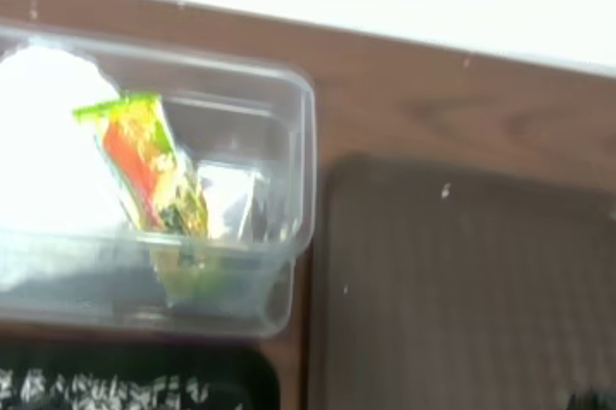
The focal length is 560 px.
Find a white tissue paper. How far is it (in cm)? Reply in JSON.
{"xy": [64, 229], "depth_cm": 26.5}
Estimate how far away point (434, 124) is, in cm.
50.5
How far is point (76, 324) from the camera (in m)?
0.335
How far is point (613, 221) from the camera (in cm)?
47.6
